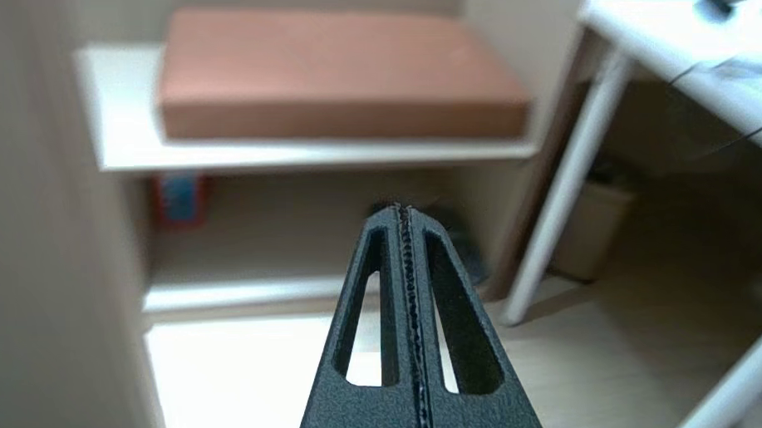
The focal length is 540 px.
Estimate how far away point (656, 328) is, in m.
1.30
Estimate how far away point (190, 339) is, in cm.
115.6
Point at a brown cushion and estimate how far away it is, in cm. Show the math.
Location: (274, 72)
Edges: (161, 73), (512, 72)
Span in pixels = sqrt((512 - 161)^2 + (73 - 72)^2) = 351 px
Real span ≈ 69.8 cm
Distance = focal length * real span / span in pixels = 540 * 69.8 / 351 = 107.4 cm
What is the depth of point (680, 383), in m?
1.19
